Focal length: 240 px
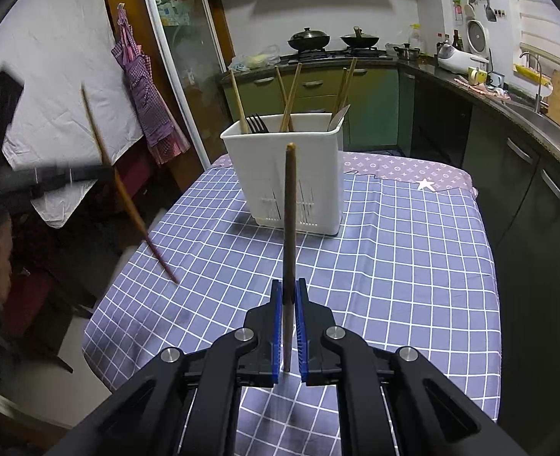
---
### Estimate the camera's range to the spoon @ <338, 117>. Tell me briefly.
Somewhere near 24.7 cm.

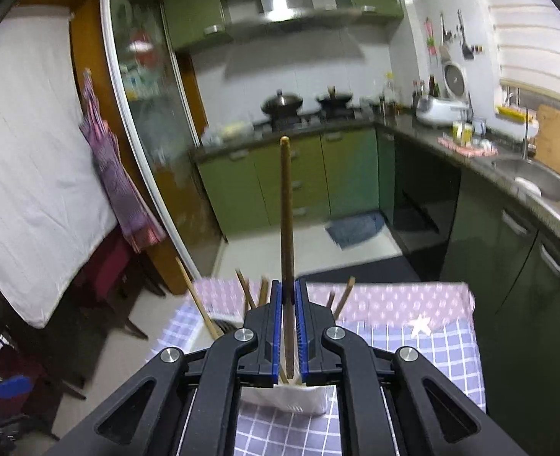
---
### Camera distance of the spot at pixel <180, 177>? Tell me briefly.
About 138.0 cm.

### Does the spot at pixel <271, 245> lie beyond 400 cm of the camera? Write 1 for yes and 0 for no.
0

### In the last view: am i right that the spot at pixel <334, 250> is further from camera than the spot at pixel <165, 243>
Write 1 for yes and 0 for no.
1

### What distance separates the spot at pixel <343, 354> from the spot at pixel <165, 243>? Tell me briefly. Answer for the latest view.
Around 140.2 cm, point to point.

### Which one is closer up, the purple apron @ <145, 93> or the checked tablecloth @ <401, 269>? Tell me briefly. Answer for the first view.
The checked tablecloth, it seems.

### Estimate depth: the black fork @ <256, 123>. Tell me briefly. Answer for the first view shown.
30.6 cm or so.

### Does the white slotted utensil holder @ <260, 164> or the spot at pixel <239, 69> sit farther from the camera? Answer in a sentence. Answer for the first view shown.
The more distant is the spot at pixel <239, 69>.

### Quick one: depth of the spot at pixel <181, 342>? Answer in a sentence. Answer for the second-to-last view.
That's 26.0 cm.

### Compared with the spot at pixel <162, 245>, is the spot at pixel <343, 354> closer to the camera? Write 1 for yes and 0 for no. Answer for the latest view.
1

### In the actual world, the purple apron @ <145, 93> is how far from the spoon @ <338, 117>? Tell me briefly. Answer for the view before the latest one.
Estimated: 119.5 cm.

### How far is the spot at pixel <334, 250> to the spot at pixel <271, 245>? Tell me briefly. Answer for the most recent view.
~49.1 cm

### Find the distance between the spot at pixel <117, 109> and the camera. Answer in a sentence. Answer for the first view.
The spot at pixel <117, 109> sits about 92.0 cm away.

